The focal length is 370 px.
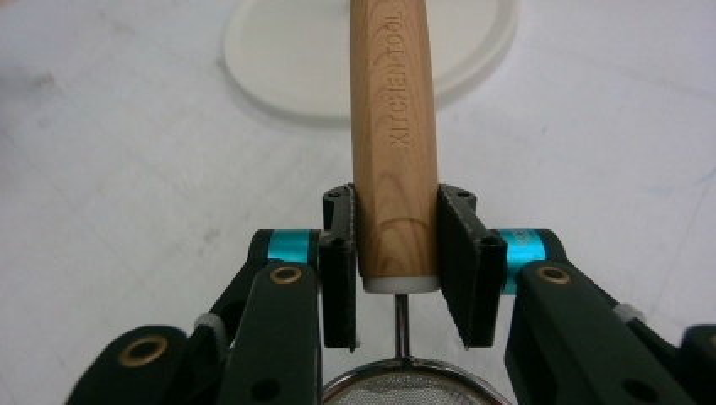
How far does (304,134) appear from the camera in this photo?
220mm

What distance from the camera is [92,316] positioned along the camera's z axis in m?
0.183

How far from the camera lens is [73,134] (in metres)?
0.258

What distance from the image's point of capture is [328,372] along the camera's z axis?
0.490 ft

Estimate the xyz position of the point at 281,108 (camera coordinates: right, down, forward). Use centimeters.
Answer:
(-4.6, -5.6, 22.1)

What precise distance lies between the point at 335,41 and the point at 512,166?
0.456 feet

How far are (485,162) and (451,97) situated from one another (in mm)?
46

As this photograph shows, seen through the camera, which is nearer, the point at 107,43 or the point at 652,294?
the point at 652,294

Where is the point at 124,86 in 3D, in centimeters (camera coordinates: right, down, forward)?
(-17.7, -8.7, 27.6)

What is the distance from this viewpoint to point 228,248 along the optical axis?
0.189 meters

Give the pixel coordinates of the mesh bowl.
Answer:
(412, 388)

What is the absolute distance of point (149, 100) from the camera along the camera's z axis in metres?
0.262

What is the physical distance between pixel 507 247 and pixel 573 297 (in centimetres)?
1.4

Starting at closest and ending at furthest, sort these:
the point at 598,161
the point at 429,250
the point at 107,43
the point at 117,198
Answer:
the point at 429,250 → the point at 598,161 → the point at 117,198 → the point at 107,43

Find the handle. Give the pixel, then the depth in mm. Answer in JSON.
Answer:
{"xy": [392, 127], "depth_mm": 96}

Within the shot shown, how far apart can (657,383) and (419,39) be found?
0.314 ft

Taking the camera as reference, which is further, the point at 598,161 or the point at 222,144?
the point at 222,144

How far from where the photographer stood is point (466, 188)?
18.3 centimetres

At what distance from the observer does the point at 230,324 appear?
6.7cm
